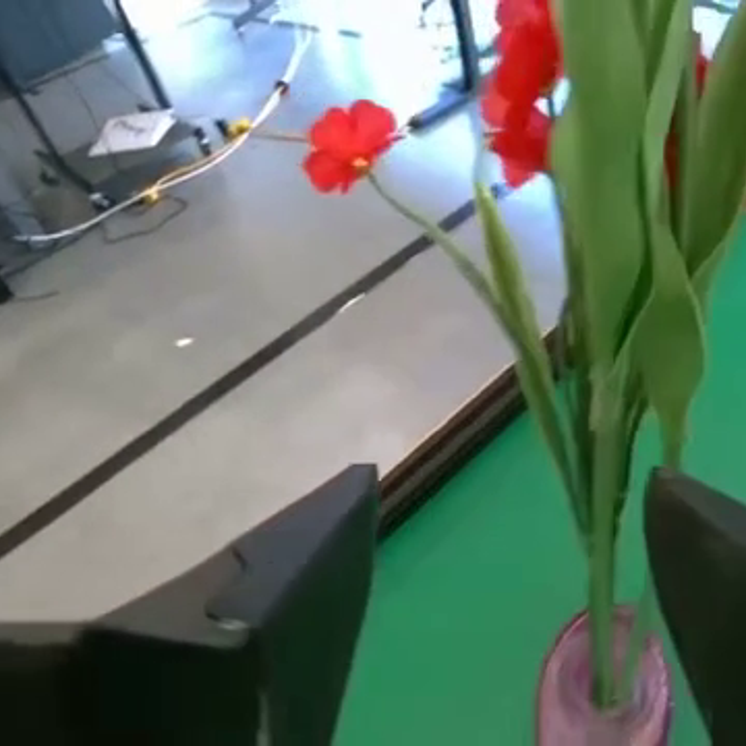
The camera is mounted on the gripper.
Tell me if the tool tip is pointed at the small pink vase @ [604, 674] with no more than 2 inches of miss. No
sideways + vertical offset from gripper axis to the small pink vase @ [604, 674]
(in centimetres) 3.7 centimetres right, 10.3 centimetres down
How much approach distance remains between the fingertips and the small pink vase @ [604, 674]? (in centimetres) Around 6.8 centimetres
